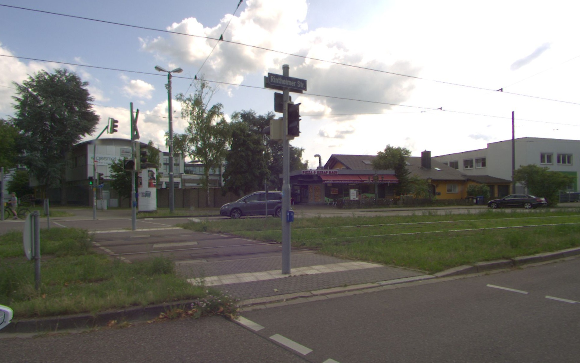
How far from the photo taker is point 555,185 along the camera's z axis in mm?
32897

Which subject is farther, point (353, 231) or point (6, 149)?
point (6, 149)

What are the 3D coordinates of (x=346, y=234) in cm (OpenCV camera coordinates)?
(201, 182, 1108)

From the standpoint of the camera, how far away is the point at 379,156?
4126cm

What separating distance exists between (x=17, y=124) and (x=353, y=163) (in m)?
45.1

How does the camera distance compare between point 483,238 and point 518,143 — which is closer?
point 483,238

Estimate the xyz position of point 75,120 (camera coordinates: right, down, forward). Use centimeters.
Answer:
(-2802, -761, 4063)

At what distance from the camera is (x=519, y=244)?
7.82m

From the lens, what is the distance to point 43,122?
39.9m

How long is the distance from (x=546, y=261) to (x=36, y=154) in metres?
51.3

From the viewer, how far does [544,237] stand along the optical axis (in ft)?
32.2

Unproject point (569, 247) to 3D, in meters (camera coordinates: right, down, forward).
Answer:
(6.96, 1.58, 7.76)

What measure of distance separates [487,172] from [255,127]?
4166 cm

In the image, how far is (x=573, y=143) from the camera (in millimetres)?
49414

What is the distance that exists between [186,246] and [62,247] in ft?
10.1

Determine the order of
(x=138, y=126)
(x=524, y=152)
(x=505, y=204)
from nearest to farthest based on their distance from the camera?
(x=138, y=126), (x=505, y=204), (x=524, y=152)

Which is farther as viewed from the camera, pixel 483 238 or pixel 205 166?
pixel 205 166

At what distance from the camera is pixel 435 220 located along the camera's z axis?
16.3m

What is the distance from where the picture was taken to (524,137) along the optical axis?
46.6 m

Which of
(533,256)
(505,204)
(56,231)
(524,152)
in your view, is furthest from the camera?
(524,152)

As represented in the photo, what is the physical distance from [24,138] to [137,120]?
40130 mm

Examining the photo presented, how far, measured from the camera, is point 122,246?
899cm

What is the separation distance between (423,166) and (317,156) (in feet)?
65.9
